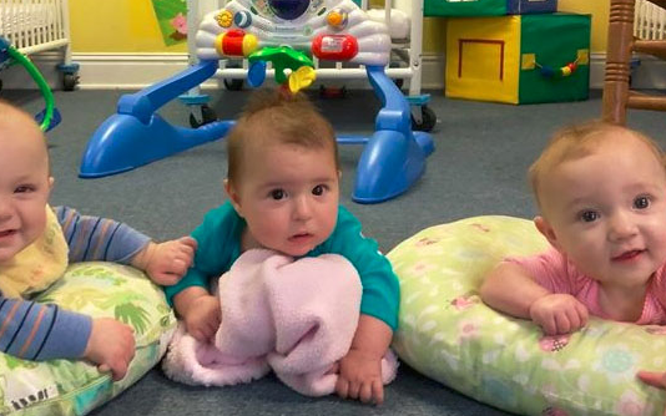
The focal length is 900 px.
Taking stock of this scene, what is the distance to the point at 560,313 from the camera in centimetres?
83

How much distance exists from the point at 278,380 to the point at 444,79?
248cm

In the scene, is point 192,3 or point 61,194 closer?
point 61,194

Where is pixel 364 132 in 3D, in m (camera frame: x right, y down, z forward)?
(0.09, -0.20, 2.43)

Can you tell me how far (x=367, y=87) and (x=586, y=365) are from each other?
2.55 metres

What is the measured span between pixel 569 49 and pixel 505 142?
0.84 m

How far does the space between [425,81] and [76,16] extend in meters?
1.30

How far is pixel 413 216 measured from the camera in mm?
1546

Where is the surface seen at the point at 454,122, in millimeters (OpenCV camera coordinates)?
(348, -245, 2577)

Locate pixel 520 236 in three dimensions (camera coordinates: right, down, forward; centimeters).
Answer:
(23, 3, 113)

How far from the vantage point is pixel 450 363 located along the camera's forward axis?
34.5 inches

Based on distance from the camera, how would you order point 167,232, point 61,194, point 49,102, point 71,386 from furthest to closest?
point 49,102 → point 61,194 → point 167,232 → point 71,386

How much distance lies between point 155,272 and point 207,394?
0.18 m

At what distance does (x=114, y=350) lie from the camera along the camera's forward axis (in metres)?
0.84

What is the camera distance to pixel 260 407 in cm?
86

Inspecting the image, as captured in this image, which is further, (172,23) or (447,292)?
(172,23)

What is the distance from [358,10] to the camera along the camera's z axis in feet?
7.05

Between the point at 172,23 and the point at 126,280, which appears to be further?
the point at 172,23

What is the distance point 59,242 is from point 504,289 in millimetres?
483

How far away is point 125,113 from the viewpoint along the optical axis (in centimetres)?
195

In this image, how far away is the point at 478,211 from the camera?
1583 millimetres

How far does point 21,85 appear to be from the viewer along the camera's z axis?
10.8ft

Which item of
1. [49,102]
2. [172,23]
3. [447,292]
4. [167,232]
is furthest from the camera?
[172,23]
